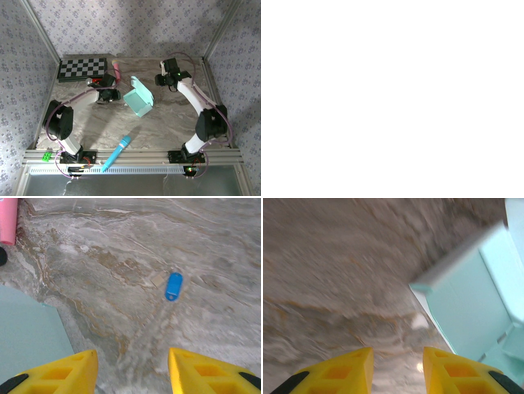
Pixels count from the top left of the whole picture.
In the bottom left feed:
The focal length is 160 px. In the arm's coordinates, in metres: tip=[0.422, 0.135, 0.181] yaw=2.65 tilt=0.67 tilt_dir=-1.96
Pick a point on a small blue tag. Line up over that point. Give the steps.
Small blue tag: pixel (173, 285)
Spot straight below the gripper: (140, 341)
Offset right in the picture ≈ 0.057 m
Offset up in the picture ≈ 0.089 m
Picture right, in the arm's axes = (cos(yaw), sin(yaw)) = (cos(2.65), sin(2.65)) = (-0.882, 0.472)
Picture up, in the arm's axes = (-sin(yaw), cos(yaw)) = (-0.472, -0.882)
Move = offset right × picture right + offset up × picture up = 0.057 × (-0.882, 0.472) + 0.089 × (-0.472, -0.882) = (-0.092, -0.052) m
New position = tip + move = (0.422, 0.135) + (-0.092, -0.052) = (0.330, 0.083) m
Distance to move = √((-0.092)² + (-0.052)²) = 0.106 m
Lined up already (within 0.02 m)? 0.106 ≥ 0.02, so no
